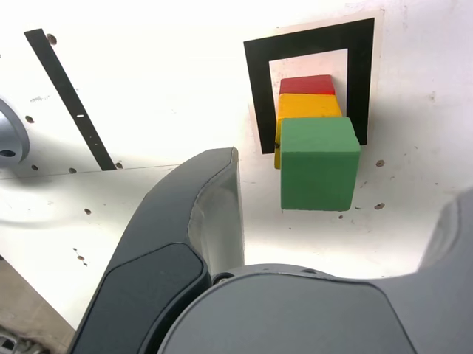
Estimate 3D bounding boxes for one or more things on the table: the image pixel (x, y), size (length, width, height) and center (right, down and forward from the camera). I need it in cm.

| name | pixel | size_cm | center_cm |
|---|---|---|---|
| red cube | [316, 84] | [4.0, 0.3, 3.6] | [5.4, -7.3, 22.6] |

